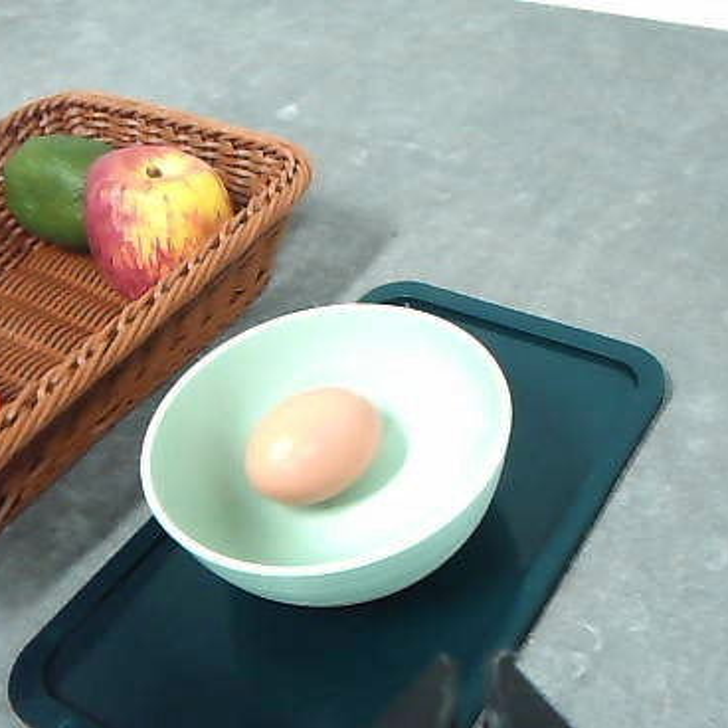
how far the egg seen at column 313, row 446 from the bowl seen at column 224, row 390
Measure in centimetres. 4.3
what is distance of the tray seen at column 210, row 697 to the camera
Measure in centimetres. 32.1
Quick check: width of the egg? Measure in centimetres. 5.3
